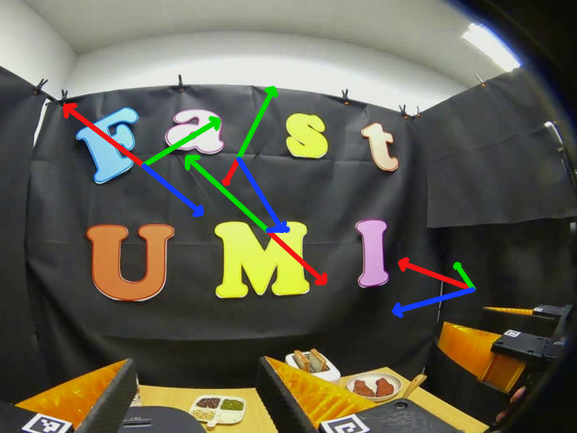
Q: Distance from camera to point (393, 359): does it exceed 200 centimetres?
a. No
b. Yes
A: a
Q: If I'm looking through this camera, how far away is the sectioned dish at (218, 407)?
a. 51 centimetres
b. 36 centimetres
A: a
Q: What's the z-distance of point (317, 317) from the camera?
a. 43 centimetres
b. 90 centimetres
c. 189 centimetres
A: b
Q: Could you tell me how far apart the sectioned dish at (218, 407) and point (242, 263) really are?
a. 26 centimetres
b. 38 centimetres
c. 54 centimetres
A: c
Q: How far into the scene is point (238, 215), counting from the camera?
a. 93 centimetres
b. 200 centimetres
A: a
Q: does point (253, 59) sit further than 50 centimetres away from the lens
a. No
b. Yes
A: b
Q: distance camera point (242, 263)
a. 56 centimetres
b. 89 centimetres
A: b
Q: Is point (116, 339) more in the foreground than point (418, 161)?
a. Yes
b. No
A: a
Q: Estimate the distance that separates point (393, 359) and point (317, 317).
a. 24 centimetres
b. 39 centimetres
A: b
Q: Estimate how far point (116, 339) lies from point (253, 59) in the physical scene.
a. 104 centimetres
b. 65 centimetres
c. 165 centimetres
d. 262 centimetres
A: c
